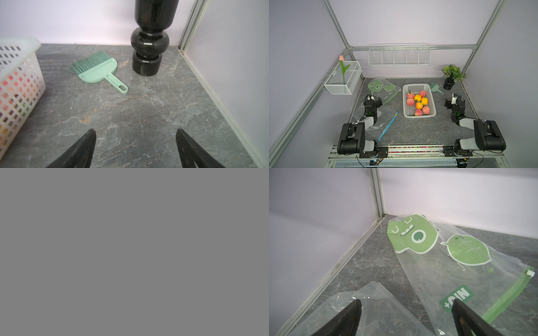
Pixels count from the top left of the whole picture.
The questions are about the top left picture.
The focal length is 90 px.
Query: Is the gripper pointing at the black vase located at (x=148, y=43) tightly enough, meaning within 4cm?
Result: No.
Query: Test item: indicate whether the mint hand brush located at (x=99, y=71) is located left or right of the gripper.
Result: For the mint hand brush located at (x=99, y=71), it's left.
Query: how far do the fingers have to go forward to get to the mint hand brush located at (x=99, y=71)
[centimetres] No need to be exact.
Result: About 20cm along the axis.
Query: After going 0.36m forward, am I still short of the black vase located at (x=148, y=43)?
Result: No.
